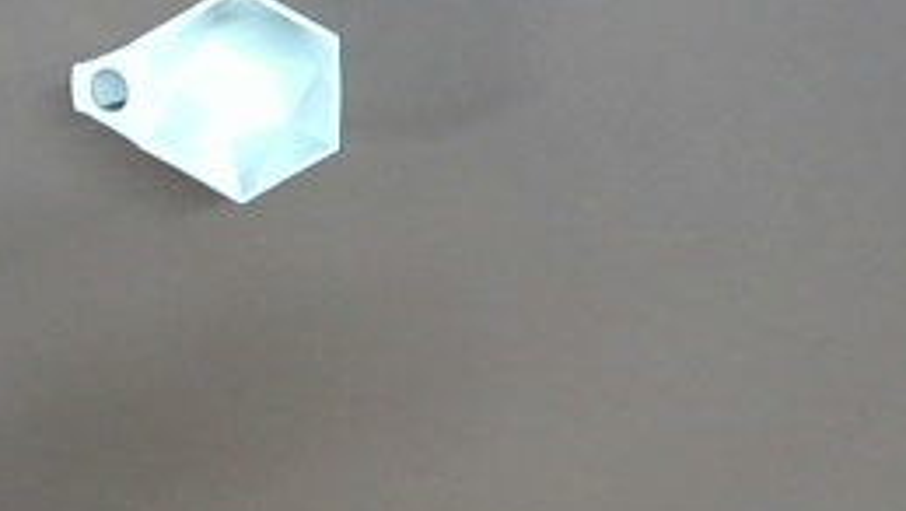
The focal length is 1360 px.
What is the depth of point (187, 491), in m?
0.656
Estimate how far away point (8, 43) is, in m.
0.623
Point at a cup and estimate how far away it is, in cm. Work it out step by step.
Position in the image: (239, 89)
Edges: (142, 38), (337, 148)
Size in the image = sqrt((337 - 142)^2 + (148 - 38)^2) = 224 px
True size ≈ 10.0 cm
Depth = focal length * true size / size in the image = 1360 * 10.0 / 224 = 60.7 cm
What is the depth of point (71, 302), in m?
0.642
